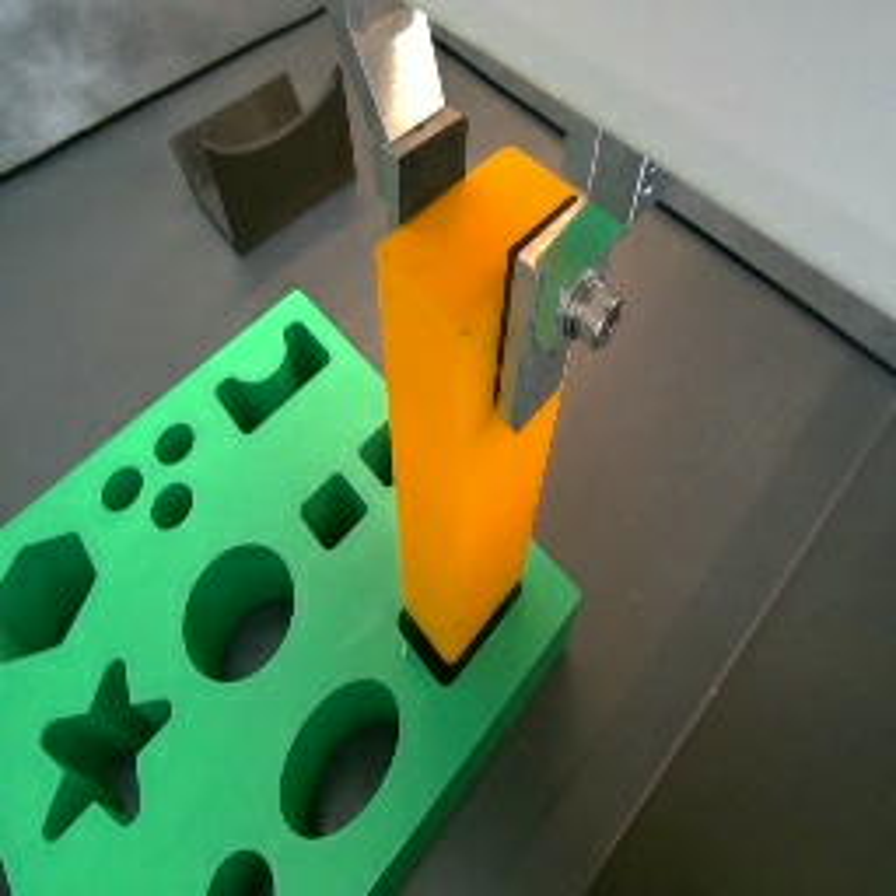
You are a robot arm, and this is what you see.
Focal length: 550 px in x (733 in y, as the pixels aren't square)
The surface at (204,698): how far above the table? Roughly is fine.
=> Measured up from the table, the surface at (204,698) is at 5 centimetres.
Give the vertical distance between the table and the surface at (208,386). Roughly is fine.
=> Relative to the table, the height of the surface at (208,386) is 5 centimetres.
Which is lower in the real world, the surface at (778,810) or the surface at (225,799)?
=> Of the surface at (778,810) and the surface at (225,799), the surface at (225,799) is lower.
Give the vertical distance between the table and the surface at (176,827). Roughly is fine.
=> Relative to the table, the height of the surface at (176,827) is 5 centimetres.
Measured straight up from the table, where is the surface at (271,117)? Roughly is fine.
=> Relative to the table, the height of the surface at (271,117) is 2 centimetres.
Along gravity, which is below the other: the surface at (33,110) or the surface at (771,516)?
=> Of the surface at (33,110) and the surface at (771,516), the surface at (771,516) is lower.
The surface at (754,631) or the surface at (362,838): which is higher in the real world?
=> The one that's higher is the surface at (362,838).
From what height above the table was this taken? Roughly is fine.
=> The lens's height over the table is 29 centimetres.
